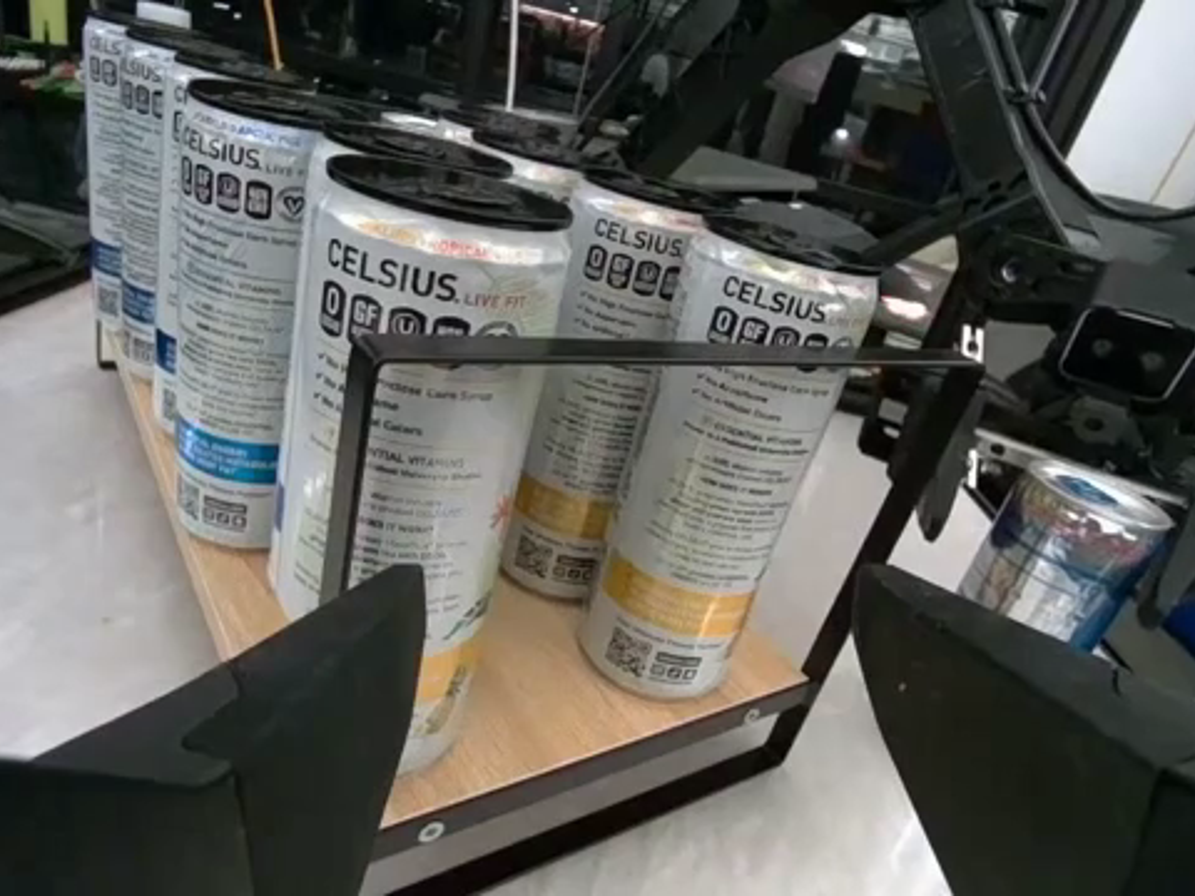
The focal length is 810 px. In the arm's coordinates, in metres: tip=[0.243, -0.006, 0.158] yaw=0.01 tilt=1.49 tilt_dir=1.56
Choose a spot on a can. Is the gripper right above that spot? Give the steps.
Can: pixel (439, 252)
Spot straight below the gripper: below the picture
Gap right in the picture: about -0.040 m
Gap up in the picture: about 0.063 m
Picture right, in the arm's axes = (cos(yaw), sin(yaw)) = (cos(0.01), sin(0.01)) = (1.000, 0.010)
Picture up, in the arm's axes = (-sin(yaw), cos(yaw)) = (-0.010, 1.000)
Move = gap right * picture right + gap up * picture up = -0.040 * (1.000, 0.010) + 0.063 * (-0.010, 1.000) = (-0.041, 0.063) m
Target = tip + move = (0.243, -0.006) + (-0.041, 0.063) = (0.202, 0.057) m
Distance to move = sqrt((-0.041)^2 + 0.063^2) = 0.075 m
Lined up (within 0.02 m)? 0.075 >= 0.02, so no
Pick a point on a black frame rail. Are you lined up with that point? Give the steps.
Black frame rail: pixel (384, 349)
Spot straight below the gripper: below the picture
Gap right in the picture: about -0.046 m
Gap up in the picture: about 0.046 m
Picture right, in the arm's axes = (cos(yaw), sin(yaw)) = (cos(0.01), sin(0.01)) = (1.000, 0.010)
Picture up, in the arm's axes = (-sin(yaw), cos(yaw)) = (-0.010, 1.000)
Move = gap right * picture right + gap up * picture up = -0.046 * (1.000, 0.010) + 0.046 * (-0.010, 1.000) = (-0.046, 0.046) m
Target = tip + move = (0.243, -0.006) + (-0.046, 0.046) = (0.197, 0.040) m
Distance to move = sqrt((-0.046)^2 + 0.046^2) = 0.065 m
Lined up (within 0.02 m)? 0.065 >= 0.02, so no
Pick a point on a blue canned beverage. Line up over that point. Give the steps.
Blue canned beverage: pixel (1081, 531)
Spot straight below the gripper: below the picture
Gap right in the picture: about 0.199 m
Gap up in the picture: about 0.166 m
Picture right, in the arm's axes = (cos(yaw), sin(yaw)) = (cos(0.01), sin(0.01)) = (1.000, 0.010)
Picture up, in the arm's axes = (-sin(yaw), cos(yaw)) = (-0.010, 1.000)
Move = gap right * picture right + gap up * picture up = 0.199 * (1.000, 0.010) + 0.166 * (-0.010, 1.000) = (0.197, 0.168) m
Target = tip + move = (0.243, -0.006) + (0.197, 0.168) = (0.440, 0.162) m
Distance to move = sqrt(0.197^2 + 0.168^2) = 0.259 m
Lined up before the move (within 0.02 m)? 0.259 >= 0.02, so no
